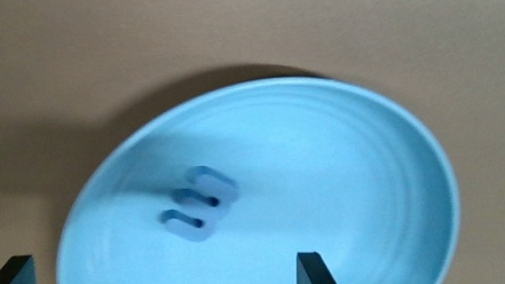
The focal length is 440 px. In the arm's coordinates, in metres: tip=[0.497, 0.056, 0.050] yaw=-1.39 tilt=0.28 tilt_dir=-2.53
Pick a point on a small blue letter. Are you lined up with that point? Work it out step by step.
Small blue letter: at (199, 203)
Going straight down, the gripper lands at: (159, 184)
Gap right in the picture: about 0.020 m
Gap up in the picture: about -0.009 m
Picture right, in the arm's axes = (cos(yaw), sin(yaw)) = (cos(-1.39), sin(-1.39)) = (0.180, -0.984)
Picture up, in the arm's axes = (-sin(yaw), cos(yaw)) = (0.984, 0.180)
Move = gap right * picture right + gap up * picture up = 0.020 * (0.180, -0.984) + (-0.009) * (0.984, 0.180) = (-0.005, -0.021) m
Goal = tip + move = (0.497, 0.056) + (-0.005, -0.021) = (0.492, 0.035) m
Length of the move = sqrt((-0.005)^2 + (-0.021)^2) = 0.022 m
Lined up (within 0.02 m)? 0.022 >= 0.02, so no
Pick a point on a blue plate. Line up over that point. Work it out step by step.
Blue plate: at (330, 200)
Going straight down, the gripper lands at: (159, 184)
Gap right in the picture: about 0.089 m
Gap up in the picture: about -0.019 m
Picture right, in the arm's axes = (cos(yaw), sin(yaw)) = (cos(-1.39), sin(-1.39)) = (0.180, -0.984)
Picture up, in the arm's axes = (-sin(yaw), cos(yaw)) = (0.984, 0.180)
Move = gap right * picture right + gap up * picture up = 0.089 * (0.180, -0.984) + (-0.019) * (0.984, 0.180) = (-0.003, -0.091) m
Goal = tip + move = (0.497, 0.056) + (-0.003, -0.091) = (0.494, -0.035) m
Length of the move = sqrt((-0.003)^2 + (-0.091)^2) = 0.091 m
Lined up already (within 0.02 m)? 0.091 >= 0.02, so no
